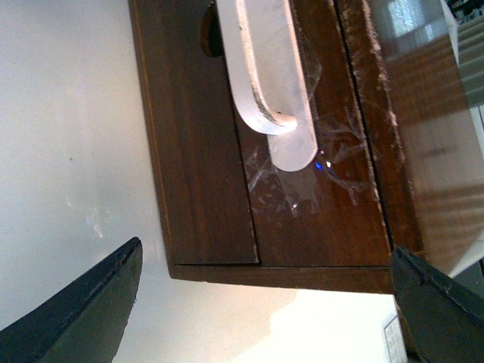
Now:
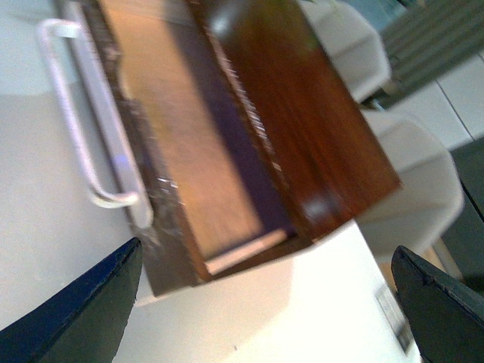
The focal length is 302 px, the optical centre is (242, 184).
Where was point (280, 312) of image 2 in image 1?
[273, 332]
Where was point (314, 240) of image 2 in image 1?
hidden
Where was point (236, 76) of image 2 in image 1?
out of view
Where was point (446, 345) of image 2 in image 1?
on the gripper
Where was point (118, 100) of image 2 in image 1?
out of view
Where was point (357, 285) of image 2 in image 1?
[364, 312]
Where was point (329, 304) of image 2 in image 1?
[330, 330]
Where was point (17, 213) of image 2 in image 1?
out of view
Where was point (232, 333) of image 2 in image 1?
[207, 351]
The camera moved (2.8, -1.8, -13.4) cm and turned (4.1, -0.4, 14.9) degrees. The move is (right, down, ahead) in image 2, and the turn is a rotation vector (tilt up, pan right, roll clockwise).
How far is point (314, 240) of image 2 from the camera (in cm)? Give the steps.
Match in image 1: hidden, so can't triangulate
Depth ≈ 25.2 cm
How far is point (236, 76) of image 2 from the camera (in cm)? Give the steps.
Match in image 1: out of view, so can't triangulate
Depth ≈ 28.3 cm
